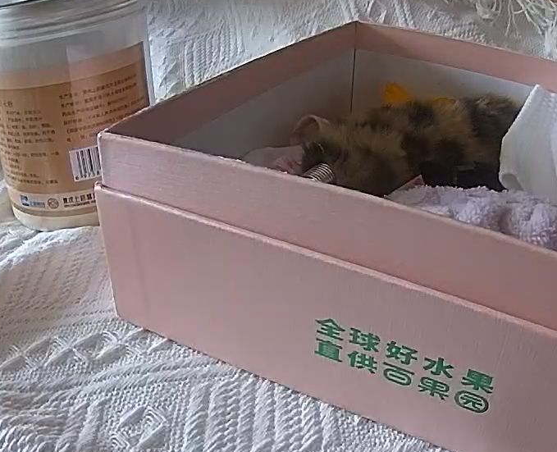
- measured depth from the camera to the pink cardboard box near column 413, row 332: 5.4 in
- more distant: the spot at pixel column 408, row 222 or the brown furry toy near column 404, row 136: the brown furry toy near column 404, row 136
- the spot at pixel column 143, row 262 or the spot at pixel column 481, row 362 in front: the spot at pixel column 481, row 362
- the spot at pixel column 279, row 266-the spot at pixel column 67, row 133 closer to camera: the spot at pixel column 279, row 266
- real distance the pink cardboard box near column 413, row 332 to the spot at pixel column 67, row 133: 6.1 in
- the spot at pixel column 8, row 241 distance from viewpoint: 9.5 in
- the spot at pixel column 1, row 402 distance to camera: 6.3 in
